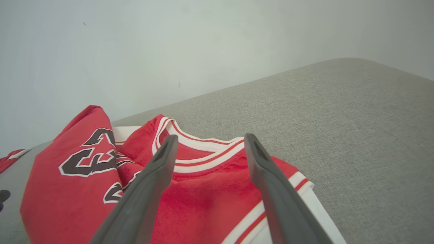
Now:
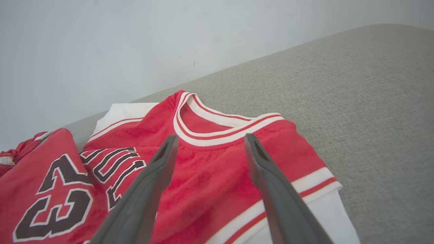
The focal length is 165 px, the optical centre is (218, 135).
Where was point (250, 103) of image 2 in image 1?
[225, 131]
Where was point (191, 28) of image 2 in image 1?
[176, 54]
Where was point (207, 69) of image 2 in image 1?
[191, 91]
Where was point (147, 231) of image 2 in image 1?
on the gripper
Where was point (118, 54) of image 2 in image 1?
[103, 73]
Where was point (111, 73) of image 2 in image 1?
[96, 91]
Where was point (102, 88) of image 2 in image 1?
[85, 105]
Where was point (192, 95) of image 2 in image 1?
[171, 121]
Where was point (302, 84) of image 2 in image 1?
[272, 116]
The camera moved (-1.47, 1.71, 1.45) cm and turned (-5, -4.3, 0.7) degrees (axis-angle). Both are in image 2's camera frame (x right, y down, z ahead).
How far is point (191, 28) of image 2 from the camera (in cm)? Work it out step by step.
Match in image 1: (176, 54)
Lens distortion: small
Without the rotation = (176, 54) rotated by (5, 4.3, -0.7) degrees = (186, 37)
Shift in y = 37 − 28 = 9 px, too small to triangulate
Depth by eye ≈ 47.0 cm
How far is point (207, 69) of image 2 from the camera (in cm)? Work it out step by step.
Match in image 1: (191, 91)
Lens distortion: small
Without the rotation = (191, 91) rotated by (5, 4.3, -0.7) degrees = (202, 76)
Shift in y = 76 − 69 = 7 px, too small to triangulate
Depth by eye ≈ 53.9 cm
